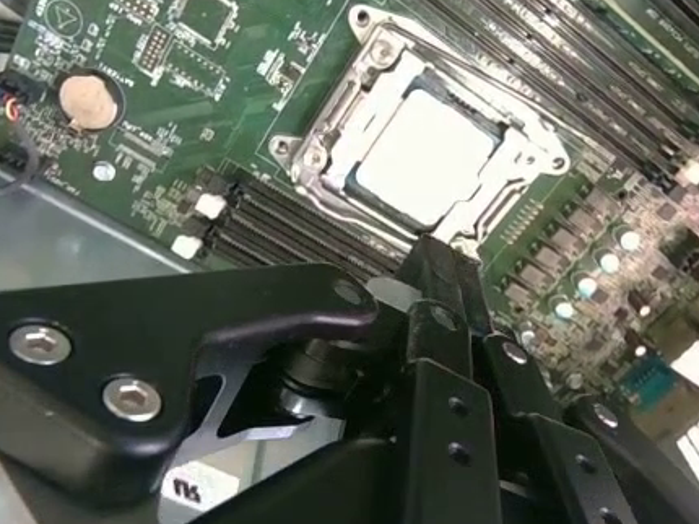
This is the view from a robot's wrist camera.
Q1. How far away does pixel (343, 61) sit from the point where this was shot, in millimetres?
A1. Its depth is about 242 millimetres.

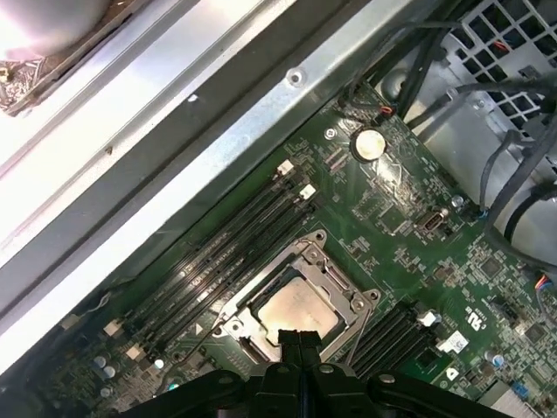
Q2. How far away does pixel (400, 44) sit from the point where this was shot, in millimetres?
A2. Its depth is about 255 millimetres.

